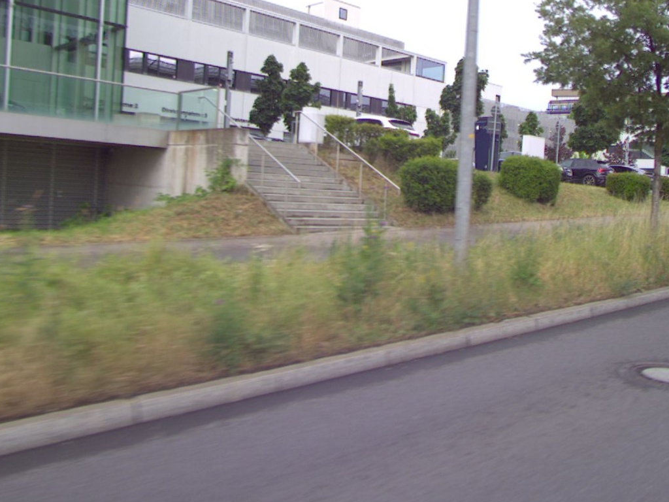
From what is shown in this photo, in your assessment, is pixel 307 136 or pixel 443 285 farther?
pixel 307 136

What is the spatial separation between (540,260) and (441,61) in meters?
59.8

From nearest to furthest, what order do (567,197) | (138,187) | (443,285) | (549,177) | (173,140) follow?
(443,285), (173,140), (138,187), (549,177), (567,197)

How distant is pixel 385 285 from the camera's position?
709cm

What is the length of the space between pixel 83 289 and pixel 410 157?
14.2m

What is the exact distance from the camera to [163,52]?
45.8 metres

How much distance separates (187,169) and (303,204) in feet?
11.0

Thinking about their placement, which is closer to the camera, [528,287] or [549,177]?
[528,287]

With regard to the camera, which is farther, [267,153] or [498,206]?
[498,206]

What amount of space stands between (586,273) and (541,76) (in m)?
6.47

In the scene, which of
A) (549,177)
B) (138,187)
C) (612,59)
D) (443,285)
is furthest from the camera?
(549,177)

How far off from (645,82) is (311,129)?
8.95 metres

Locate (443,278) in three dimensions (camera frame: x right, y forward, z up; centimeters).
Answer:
(119, 708, -28)

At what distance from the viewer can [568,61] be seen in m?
11.8

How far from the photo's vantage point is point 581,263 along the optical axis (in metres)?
9.14

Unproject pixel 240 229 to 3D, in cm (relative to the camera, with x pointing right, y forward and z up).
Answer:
(-186, 1299, 43)

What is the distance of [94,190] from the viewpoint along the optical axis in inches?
778

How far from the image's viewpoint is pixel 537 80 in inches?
551

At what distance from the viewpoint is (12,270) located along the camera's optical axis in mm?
5485

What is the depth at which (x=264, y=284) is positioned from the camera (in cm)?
637

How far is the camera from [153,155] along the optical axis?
57.9ft

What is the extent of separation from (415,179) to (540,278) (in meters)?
8.39

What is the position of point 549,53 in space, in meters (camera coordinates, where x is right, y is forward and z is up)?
(4.81, 14.00, 4.25)
